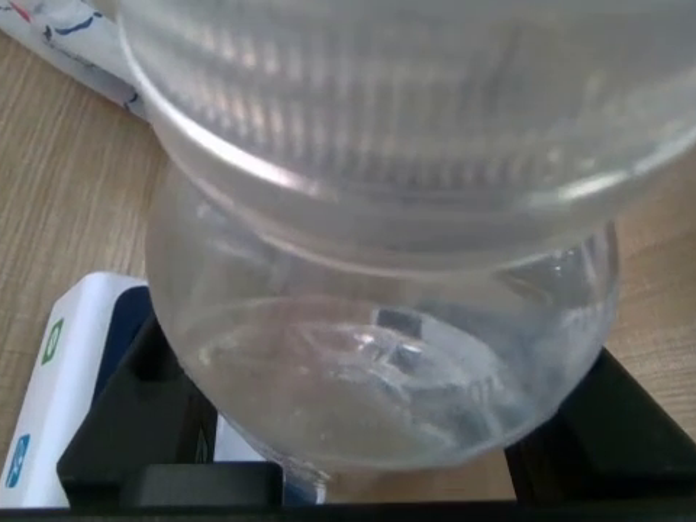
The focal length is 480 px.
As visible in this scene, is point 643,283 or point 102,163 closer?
point 102,163

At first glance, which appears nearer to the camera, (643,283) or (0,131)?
(0,131)

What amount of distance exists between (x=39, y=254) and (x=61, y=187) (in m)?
0.040

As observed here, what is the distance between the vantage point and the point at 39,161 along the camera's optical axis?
22.8 cm

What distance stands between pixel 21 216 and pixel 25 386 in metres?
0.081

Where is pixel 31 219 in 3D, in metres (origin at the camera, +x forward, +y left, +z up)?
(0.215, 0.154, 0.020)

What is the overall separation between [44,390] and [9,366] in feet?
0.156

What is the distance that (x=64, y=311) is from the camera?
0.172 m

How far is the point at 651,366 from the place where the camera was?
13.31 inches

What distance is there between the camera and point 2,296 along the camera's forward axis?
0.194 m

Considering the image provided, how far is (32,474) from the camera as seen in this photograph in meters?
0.137

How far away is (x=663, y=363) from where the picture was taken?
1.087ft

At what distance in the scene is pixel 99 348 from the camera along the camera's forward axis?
0.161m

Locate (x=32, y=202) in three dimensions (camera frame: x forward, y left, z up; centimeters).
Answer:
(21.9, 15.6, 2.9)

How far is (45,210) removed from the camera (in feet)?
0.727

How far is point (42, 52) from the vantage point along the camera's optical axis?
0.244 meters

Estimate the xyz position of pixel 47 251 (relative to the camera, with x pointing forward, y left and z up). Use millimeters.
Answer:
(215, 146, 4)

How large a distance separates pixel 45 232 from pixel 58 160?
0.044 m

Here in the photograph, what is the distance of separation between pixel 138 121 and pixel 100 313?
160 millimetres
